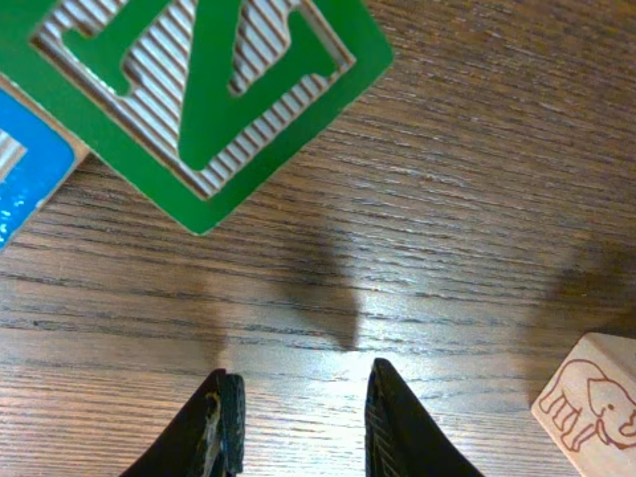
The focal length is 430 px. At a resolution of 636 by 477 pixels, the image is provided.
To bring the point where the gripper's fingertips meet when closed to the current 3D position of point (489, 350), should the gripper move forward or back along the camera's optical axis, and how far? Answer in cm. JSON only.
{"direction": "forward", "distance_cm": 2.0}

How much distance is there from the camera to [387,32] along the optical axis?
0.243ft

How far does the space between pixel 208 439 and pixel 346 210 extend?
0.161 ft

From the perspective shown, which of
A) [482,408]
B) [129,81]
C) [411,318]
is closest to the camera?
[129,81]

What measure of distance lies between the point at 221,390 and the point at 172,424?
0.02m

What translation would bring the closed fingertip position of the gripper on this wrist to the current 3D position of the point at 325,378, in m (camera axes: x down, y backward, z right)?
(0.001, -0.012, 0.009)

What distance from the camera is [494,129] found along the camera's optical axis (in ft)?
0.28

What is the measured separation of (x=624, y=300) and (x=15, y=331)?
145mm

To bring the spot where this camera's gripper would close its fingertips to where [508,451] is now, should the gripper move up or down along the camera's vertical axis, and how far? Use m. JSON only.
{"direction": "down", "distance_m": 0.032}

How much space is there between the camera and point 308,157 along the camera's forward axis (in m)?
0.08

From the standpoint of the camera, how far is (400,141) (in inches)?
3.27

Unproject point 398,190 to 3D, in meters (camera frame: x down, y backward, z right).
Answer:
(-0.010, -0.088, 0.016)

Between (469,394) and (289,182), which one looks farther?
(469,394)

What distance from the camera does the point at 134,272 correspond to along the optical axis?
0.08 m

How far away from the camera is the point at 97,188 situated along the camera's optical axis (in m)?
0.07

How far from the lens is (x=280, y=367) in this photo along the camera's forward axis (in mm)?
103

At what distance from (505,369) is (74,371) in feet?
0.35

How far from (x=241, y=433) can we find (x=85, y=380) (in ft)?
0.13

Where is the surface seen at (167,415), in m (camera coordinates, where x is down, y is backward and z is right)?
(0.043, -0.102, -0.037)

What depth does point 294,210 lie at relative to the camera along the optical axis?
0.279ft

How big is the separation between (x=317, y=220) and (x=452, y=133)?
31 mm

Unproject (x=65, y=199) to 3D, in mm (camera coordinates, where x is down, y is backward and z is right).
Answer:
(-7, -74, -45)

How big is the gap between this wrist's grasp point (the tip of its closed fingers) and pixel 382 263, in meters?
0.04

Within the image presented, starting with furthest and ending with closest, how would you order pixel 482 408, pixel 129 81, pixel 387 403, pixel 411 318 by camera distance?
pixel 482 408, pixel 411 318, pixel 387 403, pixel 129 81

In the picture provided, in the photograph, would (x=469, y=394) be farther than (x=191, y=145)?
Yes

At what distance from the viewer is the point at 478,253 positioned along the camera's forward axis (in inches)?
3.92
